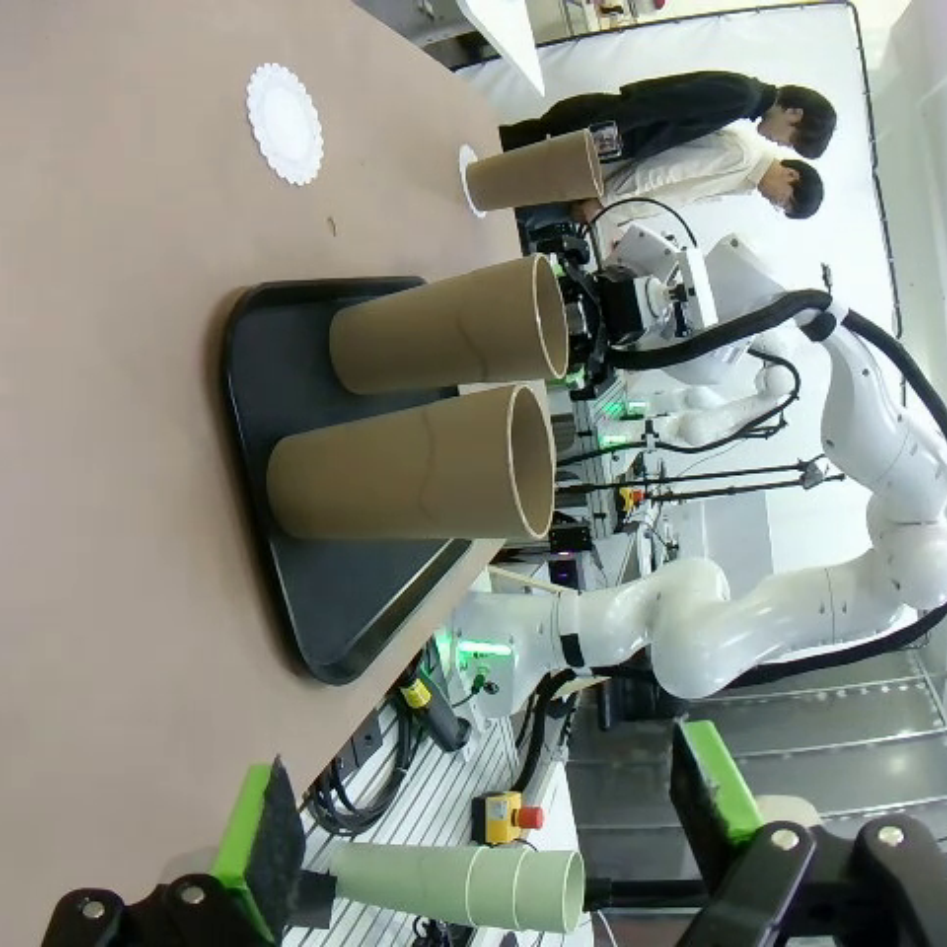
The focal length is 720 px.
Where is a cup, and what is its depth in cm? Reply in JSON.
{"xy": [488, 324], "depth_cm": 45.2}
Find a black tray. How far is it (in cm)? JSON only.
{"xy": [342, 596], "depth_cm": 48.7}
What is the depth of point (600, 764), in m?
3.349
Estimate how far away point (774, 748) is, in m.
3.915
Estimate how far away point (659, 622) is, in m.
0.909
